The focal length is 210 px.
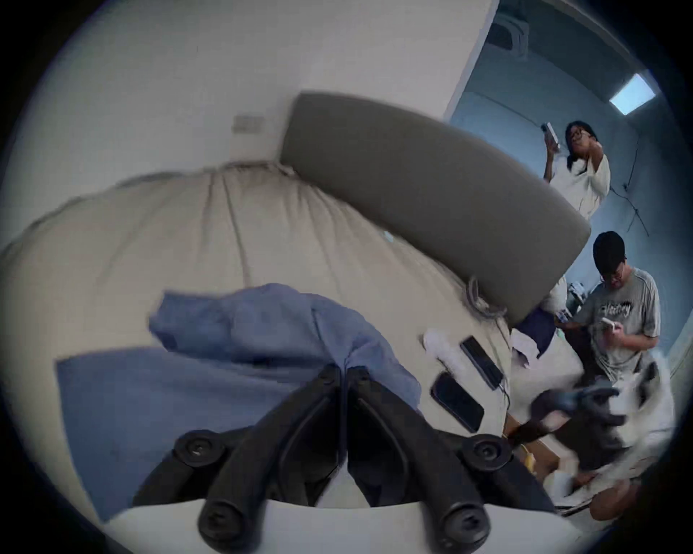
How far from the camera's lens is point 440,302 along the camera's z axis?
0.550 m

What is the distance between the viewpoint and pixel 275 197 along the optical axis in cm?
70.4

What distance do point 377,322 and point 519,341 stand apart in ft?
1.874

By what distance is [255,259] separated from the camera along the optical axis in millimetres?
427

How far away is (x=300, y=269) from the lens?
1.498 feet

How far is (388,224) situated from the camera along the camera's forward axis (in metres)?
0.789

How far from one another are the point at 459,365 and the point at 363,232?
51.5cm

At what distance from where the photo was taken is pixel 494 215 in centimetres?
52.6

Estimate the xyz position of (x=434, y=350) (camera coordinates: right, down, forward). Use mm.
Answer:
(185, 153, 392)

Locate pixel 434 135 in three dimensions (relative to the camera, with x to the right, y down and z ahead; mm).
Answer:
(295, -484, 547)

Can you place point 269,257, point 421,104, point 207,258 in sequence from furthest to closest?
point 421,104 > point 269,257 > point 207,258

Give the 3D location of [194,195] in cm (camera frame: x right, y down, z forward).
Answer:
(-52.0, -28.0, 53.7)

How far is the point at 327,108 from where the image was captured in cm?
73.7

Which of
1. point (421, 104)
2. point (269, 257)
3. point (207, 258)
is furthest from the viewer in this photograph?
point (421, 104)

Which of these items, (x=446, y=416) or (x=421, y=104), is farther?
(x=421, y=104)

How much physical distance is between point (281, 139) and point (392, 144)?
75.7 centimetres

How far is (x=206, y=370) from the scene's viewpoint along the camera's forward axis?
0.199 metres

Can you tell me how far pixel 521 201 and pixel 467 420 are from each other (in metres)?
0.618

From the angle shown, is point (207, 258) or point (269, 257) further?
point (269, 257)

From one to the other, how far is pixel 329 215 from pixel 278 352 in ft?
1.886

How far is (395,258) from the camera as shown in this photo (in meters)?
0.637

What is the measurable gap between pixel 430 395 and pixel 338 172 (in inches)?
35.00

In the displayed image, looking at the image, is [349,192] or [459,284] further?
[349,192]
